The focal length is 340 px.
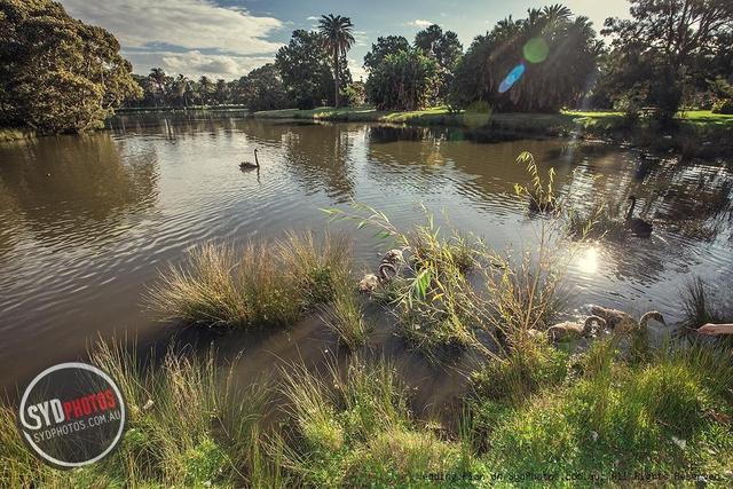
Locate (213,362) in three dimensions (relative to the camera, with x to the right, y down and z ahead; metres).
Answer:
(-2.43, 1.87, 5.34)

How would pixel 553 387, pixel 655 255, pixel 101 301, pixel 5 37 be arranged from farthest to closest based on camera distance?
pixel 5 37 → pixel 655 255 → pixel 101 301 → pixel 553 387

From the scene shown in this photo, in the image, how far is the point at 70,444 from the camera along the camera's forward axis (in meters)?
3.56

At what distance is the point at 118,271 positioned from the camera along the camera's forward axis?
27.2 ft

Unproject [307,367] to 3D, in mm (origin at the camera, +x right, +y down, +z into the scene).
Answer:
(-945, 1963, 5379)

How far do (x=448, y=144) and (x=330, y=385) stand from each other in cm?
2763

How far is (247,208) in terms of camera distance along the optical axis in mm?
13258

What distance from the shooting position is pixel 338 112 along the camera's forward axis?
57.7m

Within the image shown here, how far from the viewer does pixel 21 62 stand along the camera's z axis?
29.6 metres

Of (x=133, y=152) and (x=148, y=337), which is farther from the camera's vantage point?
(x=133, y=152)

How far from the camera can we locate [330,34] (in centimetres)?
6500

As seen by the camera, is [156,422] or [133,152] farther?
[133,152]

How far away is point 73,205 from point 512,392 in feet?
54.8

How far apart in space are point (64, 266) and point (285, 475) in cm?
859

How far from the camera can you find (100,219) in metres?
11.9

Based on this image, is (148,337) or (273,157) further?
(273,157)

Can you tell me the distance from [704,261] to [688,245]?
122 cm

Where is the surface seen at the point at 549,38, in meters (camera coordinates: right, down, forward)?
(21.42, -24.17, 39.38)

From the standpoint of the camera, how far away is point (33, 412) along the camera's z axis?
385 centimetres

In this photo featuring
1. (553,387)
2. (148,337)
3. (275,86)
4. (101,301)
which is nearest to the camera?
(553,387)

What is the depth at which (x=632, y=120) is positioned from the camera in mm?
29859

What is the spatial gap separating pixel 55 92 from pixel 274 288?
134 ft

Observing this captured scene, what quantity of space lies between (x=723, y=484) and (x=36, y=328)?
9687 mm
